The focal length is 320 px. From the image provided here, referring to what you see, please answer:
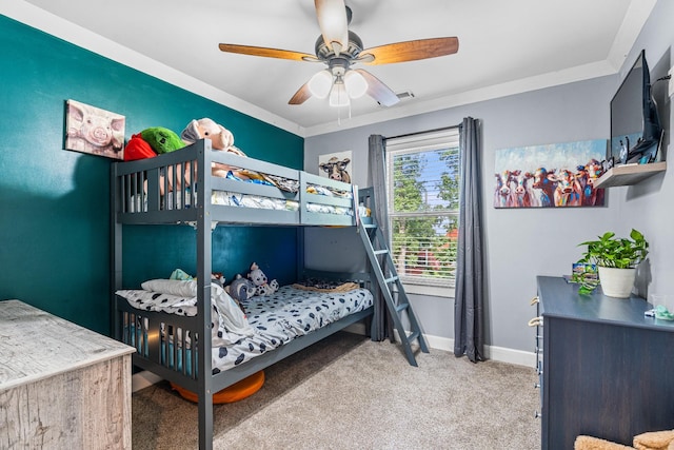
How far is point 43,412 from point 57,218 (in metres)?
1.46

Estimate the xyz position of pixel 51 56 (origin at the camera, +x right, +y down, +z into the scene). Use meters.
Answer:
(-1.73, -1.02, 1.93)

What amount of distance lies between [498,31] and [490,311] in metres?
2.22

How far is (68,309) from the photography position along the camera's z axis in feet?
6.59

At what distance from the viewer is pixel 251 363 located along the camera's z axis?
1941 mm

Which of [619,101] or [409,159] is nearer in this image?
[619,101]

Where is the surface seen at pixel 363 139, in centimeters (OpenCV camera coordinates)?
(30, -96, 360)

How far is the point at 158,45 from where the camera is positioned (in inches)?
88.4

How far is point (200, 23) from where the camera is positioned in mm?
2010

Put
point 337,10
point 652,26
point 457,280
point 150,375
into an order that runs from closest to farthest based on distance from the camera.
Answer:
point 337,10 → point 652,26 → point 150,375 → point 457,280

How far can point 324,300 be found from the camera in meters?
2.85

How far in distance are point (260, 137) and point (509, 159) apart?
2.42 m

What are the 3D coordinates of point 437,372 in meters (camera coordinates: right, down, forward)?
(0.83, 1.22, 2.64)

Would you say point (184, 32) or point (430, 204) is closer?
point (184, 32)

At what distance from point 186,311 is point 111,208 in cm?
105

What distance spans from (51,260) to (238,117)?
6.32 feet

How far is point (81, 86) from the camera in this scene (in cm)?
206

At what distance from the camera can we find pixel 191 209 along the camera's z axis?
169 cm

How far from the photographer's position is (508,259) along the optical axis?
2809 mm

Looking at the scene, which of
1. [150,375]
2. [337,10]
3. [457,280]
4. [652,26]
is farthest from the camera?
[457,280]

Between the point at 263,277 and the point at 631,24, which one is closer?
the point at 631,24

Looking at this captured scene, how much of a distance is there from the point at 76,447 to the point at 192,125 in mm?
1641

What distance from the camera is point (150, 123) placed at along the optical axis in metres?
2.44
